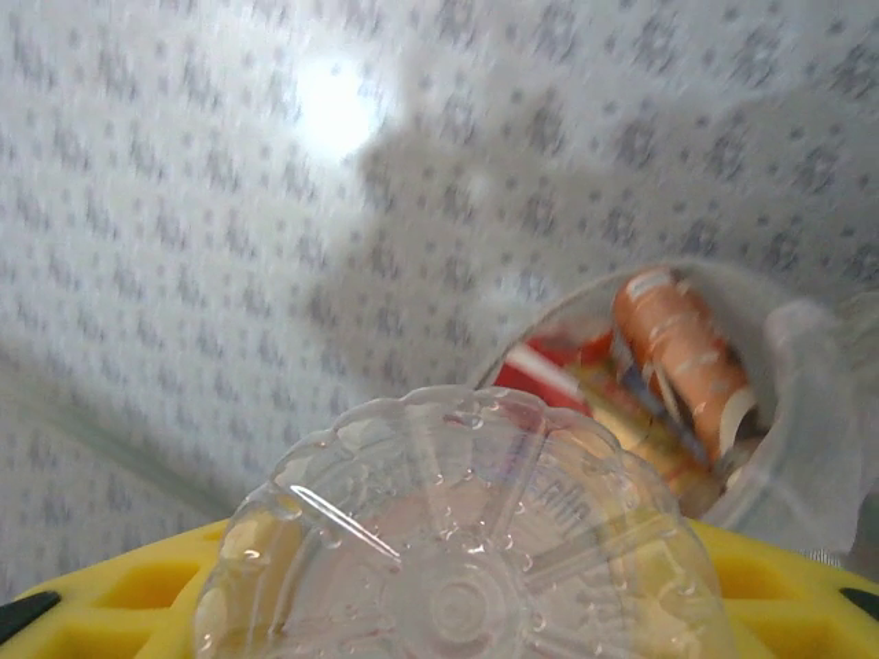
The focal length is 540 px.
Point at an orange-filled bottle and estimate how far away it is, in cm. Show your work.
Position in the image: (688, 364)
Edge pixels: (648, 384), (725, 341)
Span in the image = sqrt((725 - 648)^2 + (384 - 341)^2) = 88 px
Actual span: about 5.0 cm
Depth = focal length * actual span / span in the image = 540 * 5.0 / 88 = 30.7 cm
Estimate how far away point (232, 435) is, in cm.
85.8
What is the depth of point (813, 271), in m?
0.572
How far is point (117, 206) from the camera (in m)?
0.622
